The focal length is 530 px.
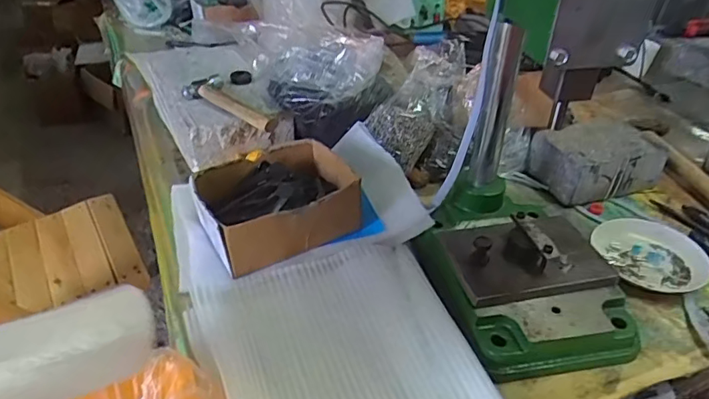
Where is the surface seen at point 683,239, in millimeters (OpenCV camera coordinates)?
(371, 45, 592)

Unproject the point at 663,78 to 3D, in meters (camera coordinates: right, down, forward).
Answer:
(0.540, -0.211, 0.917)

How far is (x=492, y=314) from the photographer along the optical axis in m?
0.47

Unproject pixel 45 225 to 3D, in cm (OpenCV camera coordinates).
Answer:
(-57.3, 4.8, 97.7)

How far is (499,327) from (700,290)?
0.754 ft

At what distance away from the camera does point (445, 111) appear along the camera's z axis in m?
0.72

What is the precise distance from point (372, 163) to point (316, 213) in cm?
14.2

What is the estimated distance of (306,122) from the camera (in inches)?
27.16

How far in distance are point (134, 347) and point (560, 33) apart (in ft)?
1.11

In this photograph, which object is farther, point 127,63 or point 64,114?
point 64,114

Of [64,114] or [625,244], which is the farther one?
[64,114]

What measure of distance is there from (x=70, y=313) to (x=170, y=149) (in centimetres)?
56.8

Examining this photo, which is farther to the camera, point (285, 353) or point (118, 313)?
point (285, 353)

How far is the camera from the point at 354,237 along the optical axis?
57.8cm

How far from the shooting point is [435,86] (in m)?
0.72

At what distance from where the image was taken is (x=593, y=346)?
455 millimetres

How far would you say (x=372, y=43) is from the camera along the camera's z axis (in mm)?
645

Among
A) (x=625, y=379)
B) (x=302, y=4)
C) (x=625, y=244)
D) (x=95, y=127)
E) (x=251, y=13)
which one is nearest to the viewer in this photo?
(x=625, y=379)

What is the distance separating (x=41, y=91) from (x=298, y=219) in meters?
1.61

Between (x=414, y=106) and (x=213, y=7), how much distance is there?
23.88 inches

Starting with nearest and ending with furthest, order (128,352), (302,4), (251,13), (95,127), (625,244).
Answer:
(128,352) < (625,244) < (302,4) < (251,13) < (95,127)

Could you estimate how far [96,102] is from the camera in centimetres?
176.1

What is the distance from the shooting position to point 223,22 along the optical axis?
105.3 centimetres
